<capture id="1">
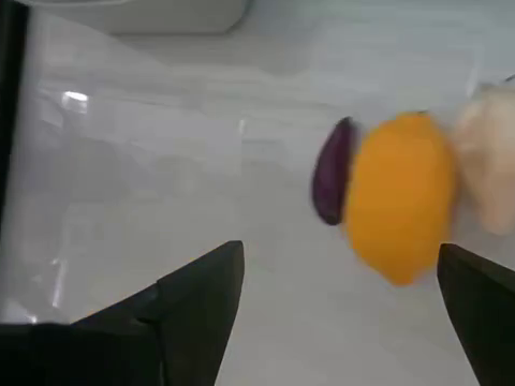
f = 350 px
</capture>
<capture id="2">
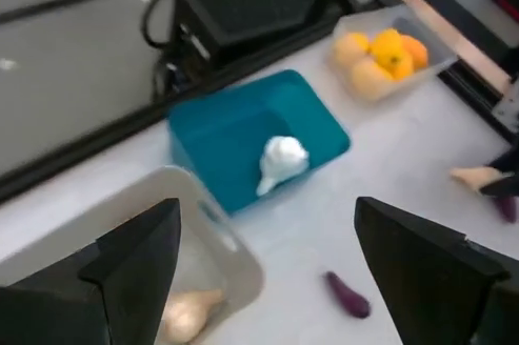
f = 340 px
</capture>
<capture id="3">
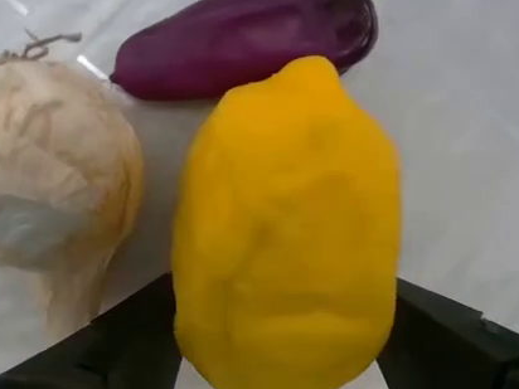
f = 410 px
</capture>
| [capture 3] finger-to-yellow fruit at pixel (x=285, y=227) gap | 4.6 cm |
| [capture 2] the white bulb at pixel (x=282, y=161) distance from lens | 37.9 cm |
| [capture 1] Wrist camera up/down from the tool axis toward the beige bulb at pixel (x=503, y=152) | Up |
